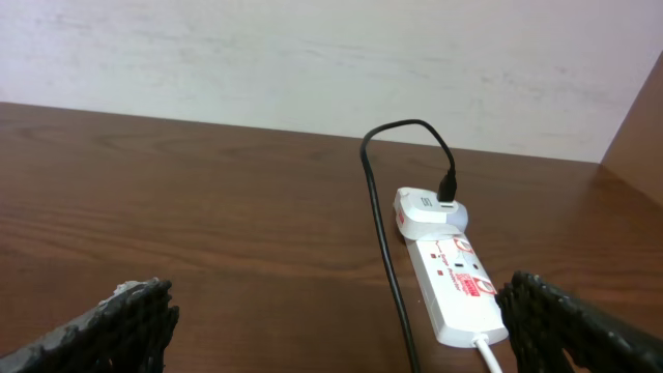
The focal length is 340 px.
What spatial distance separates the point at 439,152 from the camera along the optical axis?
0.63m

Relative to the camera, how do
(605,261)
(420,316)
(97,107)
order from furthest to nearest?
(97,107) > (605,261) > (420,316)

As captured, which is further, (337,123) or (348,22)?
(337,123)

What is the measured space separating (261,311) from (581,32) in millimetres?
656

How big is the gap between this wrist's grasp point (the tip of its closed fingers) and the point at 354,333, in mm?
199

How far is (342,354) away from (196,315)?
0.396 ft

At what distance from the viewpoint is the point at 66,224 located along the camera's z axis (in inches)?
13.63

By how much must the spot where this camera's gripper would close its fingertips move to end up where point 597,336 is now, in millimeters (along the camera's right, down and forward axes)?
(52, -6, -30)

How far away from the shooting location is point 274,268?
324mm

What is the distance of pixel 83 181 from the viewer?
41.5 cm

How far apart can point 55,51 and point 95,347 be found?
2.250 ft

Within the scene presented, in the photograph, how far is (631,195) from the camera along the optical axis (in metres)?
0.58

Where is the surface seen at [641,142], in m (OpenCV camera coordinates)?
(0.572, -0.077, 0.608)

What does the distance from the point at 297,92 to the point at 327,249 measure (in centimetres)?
33.4

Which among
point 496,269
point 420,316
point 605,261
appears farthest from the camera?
point 605,261

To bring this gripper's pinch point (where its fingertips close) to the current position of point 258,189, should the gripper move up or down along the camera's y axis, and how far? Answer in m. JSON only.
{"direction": "up", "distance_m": 0.029}

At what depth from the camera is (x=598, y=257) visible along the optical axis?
40.8 centimetres

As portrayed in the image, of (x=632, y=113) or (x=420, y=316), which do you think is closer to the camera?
(x=420, y=316)

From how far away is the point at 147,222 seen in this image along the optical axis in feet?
1.19

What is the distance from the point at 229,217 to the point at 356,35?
0.36m

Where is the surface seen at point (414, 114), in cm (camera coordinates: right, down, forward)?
(15.8, -12.8, 61.3)

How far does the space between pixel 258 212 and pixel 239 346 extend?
169 mm

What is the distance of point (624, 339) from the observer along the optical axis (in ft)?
0.20

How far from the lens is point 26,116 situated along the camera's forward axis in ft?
1.86

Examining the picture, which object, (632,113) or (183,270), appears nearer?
(183,270)

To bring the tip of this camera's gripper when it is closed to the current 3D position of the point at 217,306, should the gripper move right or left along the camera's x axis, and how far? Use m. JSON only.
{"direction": "left", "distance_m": 0.093}

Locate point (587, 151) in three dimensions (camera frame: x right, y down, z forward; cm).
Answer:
(52.4, -6.6, 67.2)
